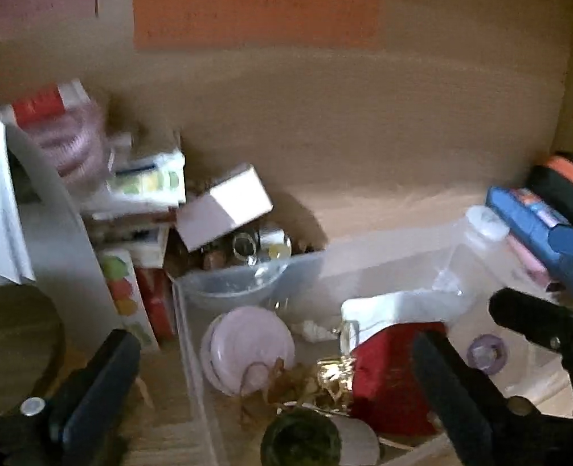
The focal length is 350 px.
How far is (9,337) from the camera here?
0.403 feet

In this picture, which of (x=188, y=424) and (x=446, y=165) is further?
(x=446, y=165)

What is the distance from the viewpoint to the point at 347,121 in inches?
12.32

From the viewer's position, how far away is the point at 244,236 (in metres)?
0.273

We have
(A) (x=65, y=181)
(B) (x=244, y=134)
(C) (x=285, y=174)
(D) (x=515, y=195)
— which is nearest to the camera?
(A) (x=65, y=181)

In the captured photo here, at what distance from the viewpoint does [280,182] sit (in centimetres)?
33.0

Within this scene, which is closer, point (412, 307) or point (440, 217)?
point (412, 307)

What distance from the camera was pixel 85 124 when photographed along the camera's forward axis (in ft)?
0.613

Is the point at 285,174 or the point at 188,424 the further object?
the point at 285,174

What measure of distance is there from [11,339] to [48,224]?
0.064 meters

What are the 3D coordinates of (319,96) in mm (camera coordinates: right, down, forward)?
(29, -120, 293)

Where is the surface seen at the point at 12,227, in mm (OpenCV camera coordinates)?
(-106, -2, 105)

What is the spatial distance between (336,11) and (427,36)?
0.317 ft

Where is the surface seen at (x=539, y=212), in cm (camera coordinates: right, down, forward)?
(30.0, -2.5, 33.7)

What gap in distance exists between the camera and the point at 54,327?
0.437ft

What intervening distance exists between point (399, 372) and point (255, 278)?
117 mm

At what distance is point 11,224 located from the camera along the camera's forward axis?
0.344 ft

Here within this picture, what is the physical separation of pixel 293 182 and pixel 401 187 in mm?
126

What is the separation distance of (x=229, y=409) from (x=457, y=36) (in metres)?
0.391

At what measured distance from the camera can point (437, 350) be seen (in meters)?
0.092

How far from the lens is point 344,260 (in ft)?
0.870

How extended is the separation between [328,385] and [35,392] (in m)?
0.154

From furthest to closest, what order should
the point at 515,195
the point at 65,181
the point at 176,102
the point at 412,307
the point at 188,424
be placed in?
the point at 515,195
the point at 176,102
the point at 412,307
the point at 188,424
the point at 65,181
